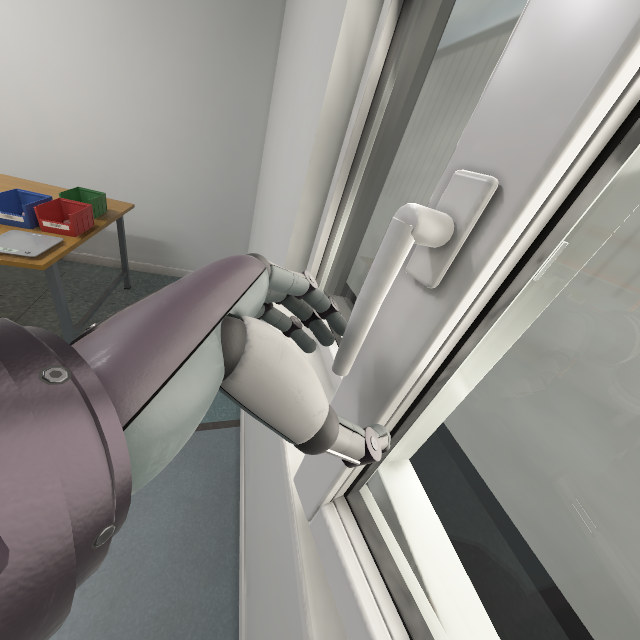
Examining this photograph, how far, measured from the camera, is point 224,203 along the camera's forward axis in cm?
245.9

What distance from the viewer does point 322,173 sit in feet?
2.561

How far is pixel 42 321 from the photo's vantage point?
176.6cm

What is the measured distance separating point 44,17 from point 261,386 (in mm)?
3034

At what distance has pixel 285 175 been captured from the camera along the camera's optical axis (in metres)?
1.097

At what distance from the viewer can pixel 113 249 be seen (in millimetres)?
2460

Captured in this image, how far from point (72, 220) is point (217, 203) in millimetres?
1307

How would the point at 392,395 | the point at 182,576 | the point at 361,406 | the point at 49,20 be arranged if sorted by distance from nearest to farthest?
the point at 392,395 → the point at 361,406 → the point at 182,576 → the point at 49,20

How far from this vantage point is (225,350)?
79mm

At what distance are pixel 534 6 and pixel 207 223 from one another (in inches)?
110.98

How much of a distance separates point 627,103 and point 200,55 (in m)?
2.747

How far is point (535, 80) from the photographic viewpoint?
0.127 meters

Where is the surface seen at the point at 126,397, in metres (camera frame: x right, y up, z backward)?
(-0.040, -0.016, -0.052)

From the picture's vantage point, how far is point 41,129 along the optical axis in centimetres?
188.7

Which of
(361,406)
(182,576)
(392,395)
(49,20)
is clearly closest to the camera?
(392,395)

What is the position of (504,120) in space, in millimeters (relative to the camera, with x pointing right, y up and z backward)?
(102, 110, -138)

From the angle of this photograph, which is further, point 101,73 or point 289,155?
point 101,73

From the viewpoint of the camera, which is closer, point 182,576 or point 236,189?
point 182,576

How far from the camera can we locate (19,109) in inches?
71.06

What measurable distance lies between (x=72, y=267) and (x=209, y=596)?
280.7 centimetres

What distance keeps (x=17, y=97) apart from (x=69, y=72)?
1.348 ft

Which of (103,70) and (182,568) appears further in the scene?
(103,70)

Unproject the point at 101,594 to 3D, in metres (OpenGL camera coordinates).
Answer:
(-0.782, -0.982, -0.899)
